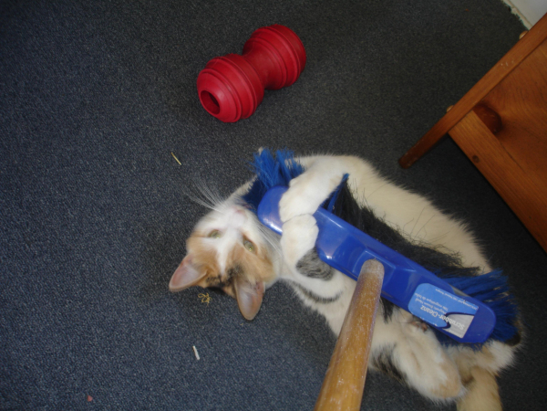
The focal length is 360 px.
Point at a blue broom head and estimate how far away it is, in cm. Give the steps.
Location: (464, 280)
Edge pixels: (253, 160), (516, 319)
Apparent size = √((516 - 253)² + (319 - 160)²) = 307 px
Physical size ≈ 29.4 cm
Distance from the camera = focal length × physical size / apparent size = 360 × 29.4 / 307 = 34.5 cm
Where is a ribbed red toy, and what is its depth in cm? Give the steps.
Location: (251, 73)
Edge pixels: (203, 107), (299, 38)
Apparent size = √((299 - 203)² + (107 - 38)²) = 118 px
Physical size ≈ 15.4 cm
Distance from the camera = focal length × physical size / apparent size = 360 × 15.4 / 118 = 47.0 cm
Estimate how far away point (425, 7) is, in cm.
55.0
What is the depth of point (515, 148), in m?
0.371
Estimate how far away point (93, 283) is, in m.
0.503
